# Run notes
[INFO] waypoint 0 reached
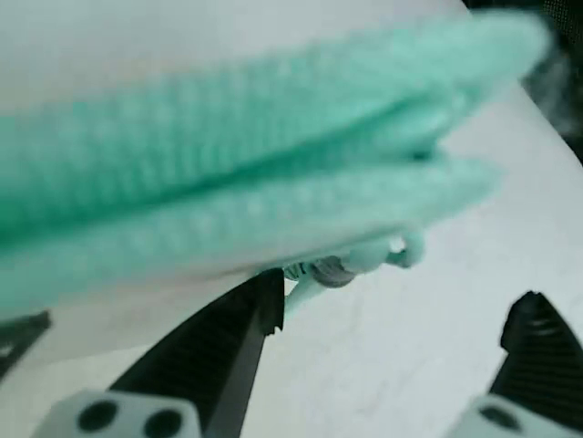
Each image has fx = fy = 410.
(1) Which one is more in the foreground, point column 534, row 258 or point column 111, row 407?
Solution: point column 111, row 407
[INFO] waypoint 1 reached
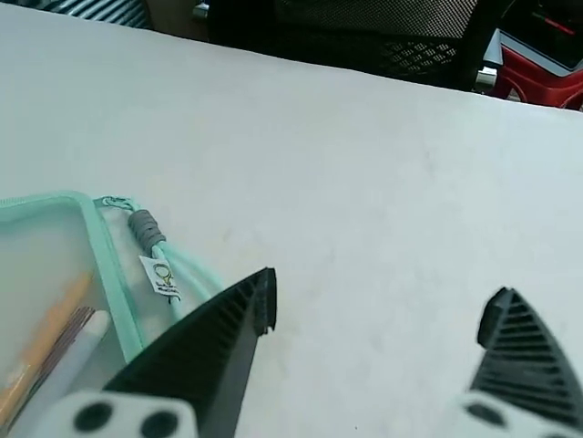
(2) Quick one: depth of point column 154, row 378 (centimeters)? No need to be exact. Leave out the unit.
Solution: 9
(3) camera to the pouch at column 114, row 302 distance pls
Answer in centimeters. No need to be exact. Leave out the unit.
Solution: 25
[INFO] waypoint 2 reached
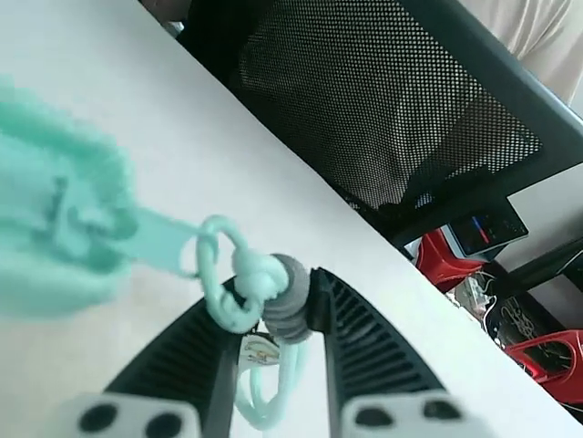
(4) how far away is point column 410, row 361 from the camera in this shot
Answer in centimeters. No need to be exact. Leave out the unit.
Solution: 9
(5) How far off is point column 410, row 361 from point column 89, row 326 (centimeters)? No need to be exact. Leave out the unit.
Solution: 16
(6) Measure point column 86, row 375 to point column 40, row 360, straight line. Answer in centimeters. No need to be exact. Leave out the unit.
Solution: 2
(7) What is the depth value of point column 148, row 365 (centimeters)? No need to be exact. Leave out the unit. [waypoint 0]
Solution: 9
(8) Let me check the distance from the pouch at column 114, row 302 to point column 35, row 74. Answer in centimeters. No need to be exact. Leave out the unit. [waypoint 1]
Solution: 30
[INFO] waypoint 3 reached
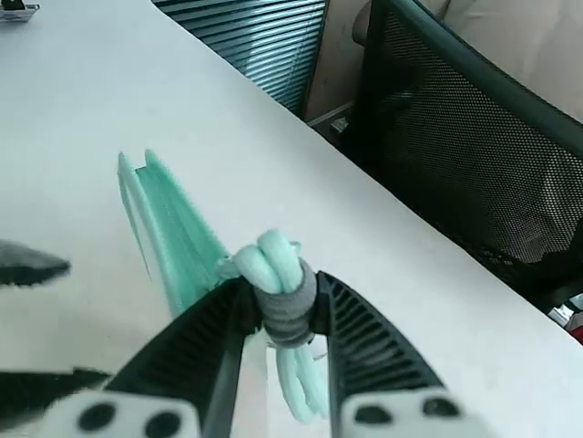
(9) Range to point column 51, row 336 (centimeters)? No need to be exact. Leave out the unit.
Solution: 32
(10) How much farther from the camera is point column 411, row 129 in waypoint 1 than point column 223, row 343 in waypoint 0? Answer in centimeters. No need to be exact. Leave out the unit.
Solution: 27
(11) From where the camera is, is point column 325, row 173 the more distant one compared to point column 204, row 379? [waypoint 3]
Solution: yes
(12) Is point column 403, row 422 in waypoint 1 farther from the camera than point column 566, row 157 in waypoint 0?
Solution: no
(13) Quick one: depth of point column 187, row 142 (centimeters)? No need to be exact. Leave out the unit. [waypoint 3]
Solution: 49
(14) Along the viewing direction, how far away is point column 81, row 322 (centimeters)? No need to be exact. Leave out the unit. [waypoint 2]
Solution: 20
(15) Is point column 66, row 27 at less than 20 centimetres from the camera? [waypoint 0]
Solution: no
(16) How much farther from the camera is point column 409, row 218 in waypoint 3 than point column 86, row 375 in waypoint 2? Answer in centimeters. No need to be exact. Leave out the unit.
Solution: 30
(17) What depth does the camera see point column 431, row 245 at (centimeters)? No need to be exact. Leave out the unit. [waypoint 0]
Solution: 28
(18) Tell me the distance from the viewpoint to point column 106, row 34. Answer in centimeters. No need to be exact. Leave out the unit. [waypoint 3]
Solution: 57
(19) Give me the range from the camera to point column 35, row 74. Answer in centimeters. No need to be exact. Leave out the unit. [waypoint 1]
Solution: 42
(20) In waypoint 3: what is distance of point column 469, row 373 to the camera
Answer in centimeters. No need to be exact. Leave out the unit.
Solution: 39
